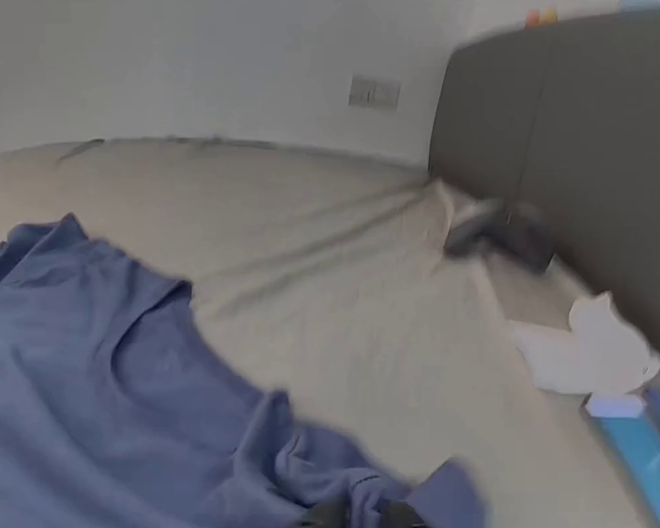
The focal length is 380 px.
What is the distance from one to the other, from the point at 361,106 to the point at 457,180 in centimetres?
52.0

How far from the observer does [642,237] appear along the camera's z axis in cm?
37.3

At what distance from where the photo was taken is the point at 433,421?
22.8 centimetres

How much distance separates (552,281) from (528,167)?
280 millimetres

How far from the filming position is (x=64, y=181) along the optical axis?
720mm

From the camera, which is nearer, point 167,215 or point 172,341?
point 172,341

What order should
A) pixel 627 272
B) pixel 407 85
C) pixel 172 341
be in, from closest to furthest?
1. pixel 172 341
2. pixel 627 272
3. pixel 407 85

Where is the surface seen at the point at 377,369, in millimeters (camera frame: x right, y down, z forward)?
(35, 78, 271)

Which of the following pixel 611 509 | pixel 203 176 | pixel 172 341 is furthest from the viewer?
pixel 203 176

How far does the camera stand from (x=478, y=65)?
97.6cm

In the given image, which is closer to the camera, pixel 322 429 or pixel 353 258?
pixel 322 429

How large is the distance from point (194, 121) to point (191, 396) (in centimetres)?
135.2

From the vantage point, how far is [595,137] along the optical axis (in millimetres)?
480

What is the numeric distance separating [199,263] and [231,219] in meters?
0.157

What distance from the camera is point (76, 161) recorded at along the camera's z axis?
92.0 centimetres

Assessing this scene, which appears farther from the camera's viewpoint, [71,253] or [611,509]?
[71,253]

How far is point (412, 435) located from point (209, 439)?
4.92 inches

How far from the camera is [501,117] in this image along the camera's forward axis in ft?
2.647

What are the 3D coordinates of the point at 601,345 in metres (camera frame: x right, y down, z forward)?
(0.308, 0.079, 0.350)

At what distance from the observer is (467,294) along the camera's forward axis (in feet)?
1.343

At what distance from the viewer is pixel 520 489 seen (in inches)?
7.07

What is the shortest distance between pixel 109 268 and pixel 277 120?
1.131 metres

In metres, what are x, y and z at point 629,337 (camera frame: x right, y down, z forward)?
(0.337, 0.067, 0.332)
